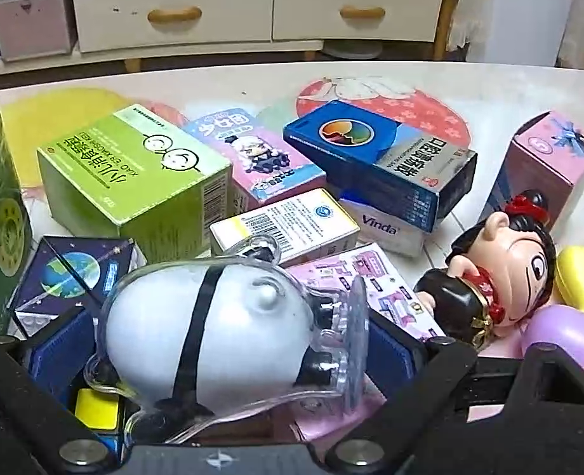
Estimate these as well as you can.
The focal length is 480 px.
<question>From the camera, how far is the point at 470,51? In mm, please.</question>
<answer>1325 millimetres.</answer>
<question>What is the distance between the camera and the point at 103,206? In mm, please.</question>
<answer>180 millimetres.</answer>
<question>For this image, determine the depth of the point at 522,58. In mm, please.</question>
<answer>1274 millimetres.</answer>
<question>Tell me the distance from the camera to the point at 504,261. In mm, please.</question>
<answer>178 millimetres.</answer>
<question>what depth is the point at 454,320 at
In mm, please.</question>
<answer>171 millimetres.</answer>
